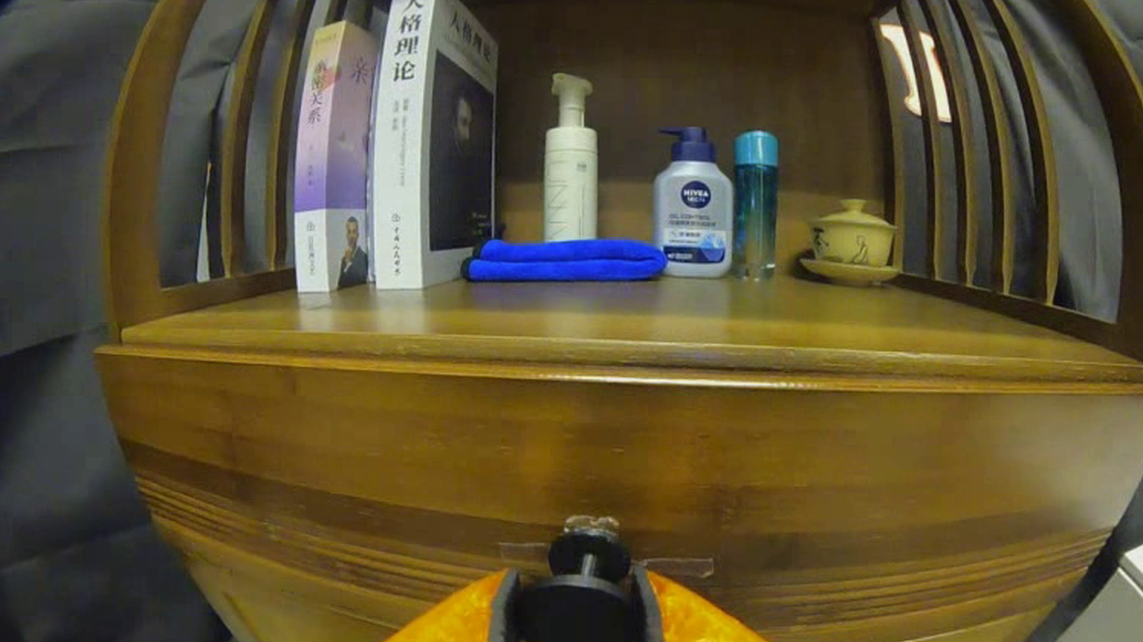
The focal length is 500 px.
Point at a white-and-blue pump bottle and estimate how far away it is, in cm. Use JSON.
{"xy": [691, 207], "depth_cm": 36.4}
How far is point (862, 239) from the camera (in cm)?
35.9
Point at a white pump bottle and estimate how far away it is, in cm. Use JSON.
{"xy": [569, 167], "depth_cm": 37.6}
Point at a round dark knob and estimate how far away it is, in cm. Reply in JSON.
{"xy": [582, 604], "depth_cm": 12.6}
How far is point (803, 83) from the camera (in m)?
0.41
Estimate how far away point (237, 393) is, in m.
0.18
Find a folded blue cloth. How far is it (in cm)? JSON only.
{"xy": [569, 262], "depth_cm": 34.1}
